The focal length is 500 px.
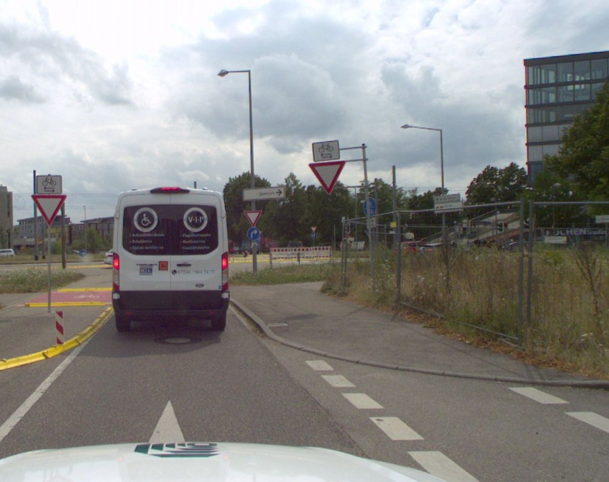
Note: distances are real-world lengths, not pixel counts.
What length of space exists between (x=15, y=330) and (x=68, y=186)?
4054mm

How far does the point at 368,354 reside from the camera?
23.7 feet

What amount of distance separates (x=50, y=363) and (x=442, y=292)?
21.9 ft

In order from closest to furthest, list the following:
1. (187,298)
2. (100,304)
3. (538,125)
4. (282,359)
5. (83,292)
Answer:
(282,359) → (187,298) → (100,304) → (83,292) → (538,125)

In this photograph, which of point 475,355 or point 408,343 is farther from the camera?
point 408,343

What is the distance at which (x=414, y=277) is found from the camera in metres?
10.2

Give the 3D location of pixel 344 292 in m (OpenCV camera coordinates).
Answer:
(0.87, 1.30, 13.72)

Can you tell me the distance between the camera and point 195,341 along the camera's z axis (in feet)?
25.7

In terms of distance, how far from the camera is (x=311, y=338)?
8.23m

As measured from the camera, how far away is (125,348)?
23.6ft

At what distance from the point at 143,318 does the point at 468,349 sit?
16.5 feet

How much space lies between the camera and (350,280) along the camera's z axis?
14.1m

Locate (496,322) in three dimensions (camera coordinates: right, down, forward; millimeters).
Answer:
(2488, 1117, 7907)

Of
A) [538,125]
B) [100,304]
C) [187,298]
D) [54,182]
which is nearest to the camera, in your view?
[187,298]

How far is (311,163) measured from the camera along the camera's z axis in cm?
1219

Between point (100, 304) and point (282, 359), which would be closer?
point (282, 359)

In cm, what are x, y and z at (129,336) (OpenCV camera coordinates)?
(-289, 157, 791)

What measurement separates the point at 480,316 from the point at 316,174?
5000 millimetres

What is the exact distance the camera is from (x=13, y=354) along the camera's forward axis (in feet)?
21.1

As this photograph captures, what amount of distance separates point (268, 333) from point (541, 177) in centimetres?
7422

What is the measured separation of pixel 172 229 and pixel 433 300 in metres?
4.83

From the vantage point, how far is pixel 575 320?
743cm

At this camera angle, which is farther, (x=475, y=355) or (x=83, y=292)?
(x=83, y=292)
